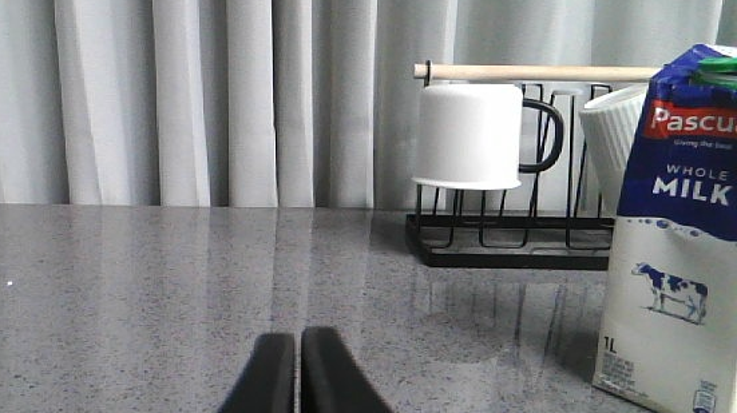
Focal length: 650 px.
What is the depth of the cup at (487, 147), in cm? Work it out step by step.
Real size ≈ 8.7 cm
Endpoints: (487, 84), (487, 189)
Apparent size = 189 - 84 = 105 px
Depth = focal length · real size / apparent size = 650 · 8.7 / 105 = 53.9 cm
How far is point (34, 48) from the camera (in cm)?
75.3
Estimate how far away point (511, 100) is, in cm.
54.9
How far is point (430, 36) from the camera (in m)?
0.75
